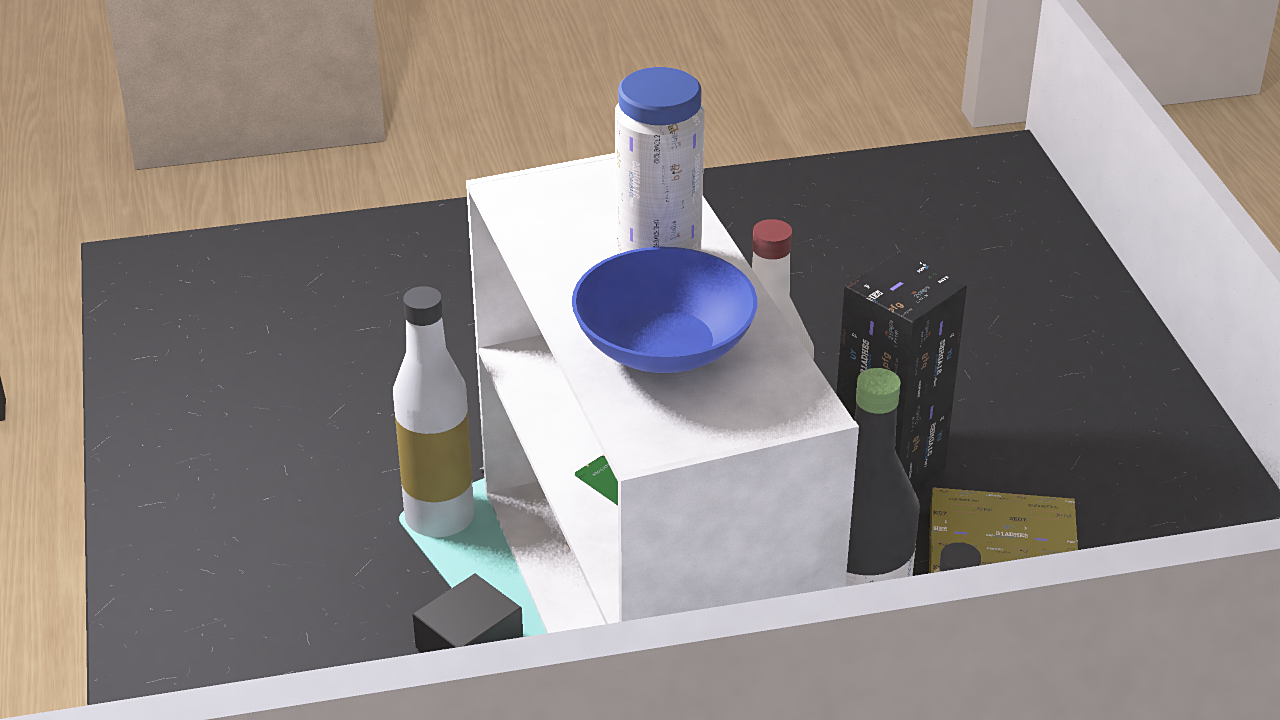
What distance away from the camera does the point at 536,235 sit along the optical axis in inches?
61.13

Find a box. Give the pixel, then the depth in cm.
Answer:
[911,343], 168.9 cm

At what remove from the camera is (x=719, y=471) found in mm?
1358

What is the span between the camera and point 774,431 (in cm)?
137.3

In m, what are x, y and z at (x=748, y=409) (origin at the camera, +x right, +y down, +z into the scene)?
(0.073, 0.033, 1.391)

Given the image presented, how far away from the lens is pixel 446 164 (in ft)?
10.967

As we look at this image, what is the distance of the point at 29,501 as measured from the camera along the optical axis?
8.871 ft

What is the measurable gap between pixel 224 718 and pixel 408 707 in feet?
0.271

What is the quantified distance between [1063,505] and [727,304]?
0.458 m

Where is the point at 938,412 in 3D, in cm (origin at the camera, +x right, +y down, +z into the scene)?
(25.6, 4.5, 177.9)

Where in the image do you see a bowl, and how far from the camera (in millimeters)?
(664, 308), 1472 millimeters

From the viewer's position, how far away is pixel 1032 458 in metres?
1.850

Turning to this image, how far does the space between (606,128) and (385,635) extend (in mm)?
1860

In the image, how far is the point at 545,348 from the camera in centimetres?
170.4

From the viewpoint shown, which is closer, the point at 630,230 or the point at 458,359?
the point at 630,230

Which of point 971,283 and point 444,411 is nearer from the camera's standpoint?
point 444,411

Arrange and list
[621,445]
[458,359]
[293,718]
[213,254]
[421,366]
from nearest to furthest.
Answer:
[293,718], [621,445], [421,366], [458,359], [213,254]

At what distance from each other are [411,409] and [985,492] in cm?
49.5

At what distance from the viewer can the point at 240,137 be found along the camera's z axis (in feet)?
10.924
